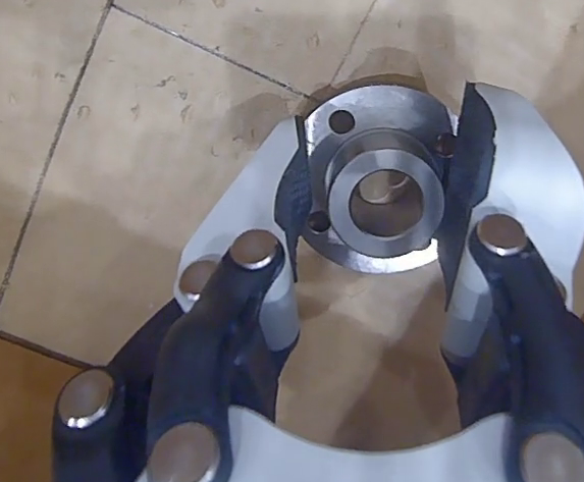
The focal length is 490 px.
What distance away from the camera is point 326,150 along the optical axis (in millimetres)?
122

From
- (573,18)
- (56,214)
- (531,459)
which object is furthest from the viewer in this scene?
(56,214)

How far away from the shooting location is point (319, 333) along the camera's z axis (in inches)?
6.25

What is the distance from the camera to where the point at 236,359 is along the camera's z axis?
8.1 centimetres

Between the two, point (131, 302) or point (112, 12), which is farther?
point (131, 302)

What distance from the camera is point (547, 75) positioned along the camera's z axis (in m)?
0.123

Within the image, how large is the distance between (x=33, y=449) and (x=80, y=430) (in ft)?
0.339

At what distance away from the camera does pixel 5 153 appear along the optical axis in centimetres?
14.1

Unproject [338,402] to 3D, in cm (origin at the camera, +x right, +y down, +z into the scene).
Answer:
(1.5, 5.1, 17.0)

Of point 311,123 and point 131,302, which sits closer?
point 311,123

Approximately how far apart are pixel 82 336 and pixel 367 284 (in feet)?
0.282

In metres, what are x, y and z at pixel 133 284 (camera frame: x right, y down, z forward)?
(-0.046, 0.012, 0.157)

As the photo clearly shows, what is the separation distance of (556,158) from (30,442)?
163 mm

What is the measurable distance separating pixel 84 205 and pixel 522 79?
126mm

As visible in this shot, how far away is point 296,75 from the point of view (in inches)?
4.93

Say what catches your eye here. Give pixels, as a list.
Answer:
- metal flange (384,206)

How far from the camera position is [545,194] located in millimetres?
93

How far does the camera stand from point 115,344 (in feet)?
0.548
